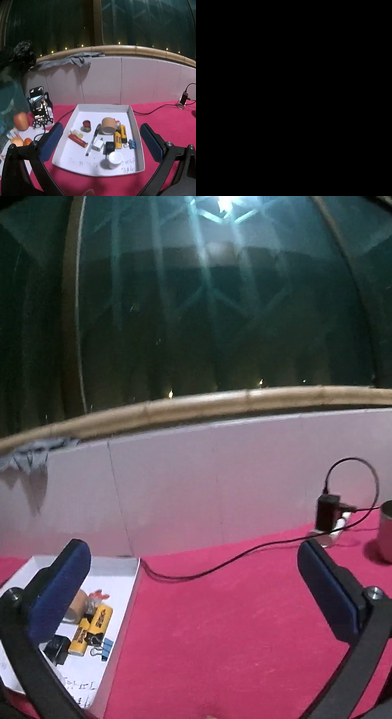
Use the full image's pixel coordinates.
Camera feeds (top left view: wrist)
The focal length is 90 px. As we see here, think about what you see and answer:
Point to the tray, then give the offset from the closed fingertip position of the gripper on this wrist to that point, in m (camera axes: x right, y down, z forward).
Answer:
[133, 120], offset (0.136, 0.056, 0.216)

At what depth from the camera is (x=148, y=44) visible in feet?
1.616

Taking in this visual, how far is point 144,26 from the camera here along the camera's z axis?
43.3 cm

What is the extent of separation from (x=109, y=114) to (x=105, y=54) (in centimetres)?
28.5

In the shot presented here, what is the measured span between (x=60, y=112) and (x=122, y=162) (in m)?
0.365

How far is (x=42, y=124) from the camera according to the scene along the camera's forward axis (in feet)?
1.117

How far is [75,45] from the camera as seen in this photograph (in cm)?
47.0

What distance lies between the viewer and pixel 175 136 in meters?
0.251

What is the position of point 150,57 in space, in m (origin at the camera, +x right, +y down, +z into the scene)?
(0.284, -0.223, 0.408)

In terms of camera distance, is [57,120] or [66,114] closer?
[57,120]

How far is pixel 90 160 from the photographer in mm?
232

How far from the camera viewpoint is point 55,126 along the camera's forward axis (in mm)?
94

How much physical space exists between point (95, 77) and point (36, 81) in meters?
0.338

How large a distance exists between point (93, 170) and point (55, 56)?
503 millimetres

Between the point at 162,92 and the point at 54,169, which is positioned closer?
the point at 54,169

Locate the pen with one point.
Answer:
[93, 139]

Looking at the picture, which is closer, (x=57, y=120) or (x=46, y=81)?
(x=57, y=120)

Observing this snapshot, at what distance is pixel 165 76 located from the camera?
16.08 inches

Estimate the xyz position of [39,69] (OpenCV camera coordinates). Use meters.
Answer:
(-0.311, -0.149, 0.403)
